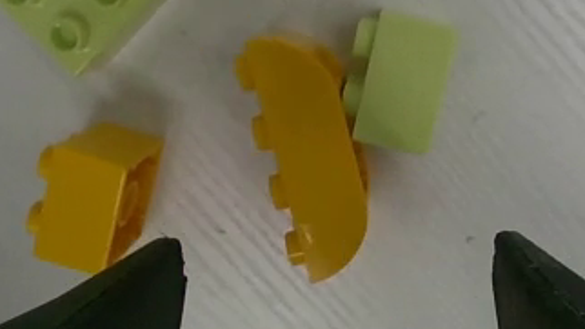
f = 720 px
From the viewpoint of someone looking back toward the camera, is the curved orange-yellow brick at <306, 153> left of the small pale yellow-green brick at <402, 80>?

no

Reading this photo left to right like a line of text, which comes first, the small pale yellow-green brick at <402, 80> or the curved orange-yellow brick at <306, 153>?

the curved orange-yellow brick

